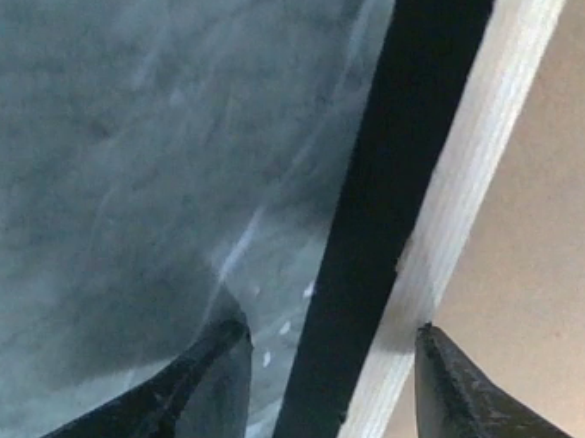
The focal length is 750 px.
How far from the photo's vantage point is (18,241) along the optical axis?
0.11m

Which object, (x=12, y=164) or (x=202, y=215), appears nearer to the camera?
(x=12, y=164)

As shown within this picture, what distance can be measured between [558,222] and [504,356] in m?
0.05

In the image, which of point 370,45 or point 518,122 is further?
point 518,122

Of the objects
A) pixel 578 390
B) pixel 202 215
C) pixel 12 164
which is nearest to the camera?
pixel 12 164

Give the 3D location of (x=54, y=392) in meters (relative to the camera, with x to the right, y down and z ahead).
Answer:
(-0.043, 0.032, 0.138)

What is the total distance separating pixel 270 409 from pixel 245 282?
46mm

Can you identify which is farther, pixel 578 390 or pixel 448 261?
pixel 578 390

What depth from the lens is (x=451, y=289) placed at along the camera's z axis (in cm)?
17.2

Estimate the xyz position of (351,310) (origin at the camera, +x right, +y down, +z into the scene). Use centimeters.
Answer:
(1.3, 1.9, 15.2)

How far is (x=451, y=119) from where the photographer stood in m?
0.12

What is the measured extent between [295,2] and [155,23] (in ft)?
0.07

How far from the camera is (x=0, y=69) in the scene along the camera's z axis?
0.10 m

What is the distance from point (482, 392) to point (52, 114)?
0.07 metres

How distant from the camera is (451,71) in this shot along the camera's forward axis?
0.390 feet

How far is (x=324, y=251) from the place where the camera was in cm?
15.0

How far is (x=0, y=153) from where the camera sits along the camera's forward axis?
10.4 centimetres

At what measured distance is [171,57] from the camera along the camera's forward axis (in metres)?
0.11

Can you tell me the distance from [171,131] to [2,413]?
61 millimetres

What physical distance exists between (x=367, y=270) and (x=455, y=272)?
0.03 meters

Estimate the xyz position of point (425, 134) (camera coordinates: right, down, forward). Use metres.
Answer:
(0.023, -0.014, 0.127)

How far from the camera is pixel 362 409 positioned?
166 millimetres

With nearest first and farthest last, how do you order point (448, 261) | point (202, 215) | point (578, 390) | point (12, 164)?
point (12, 164), point (202, 215), point (448, 261), point (578, 390)
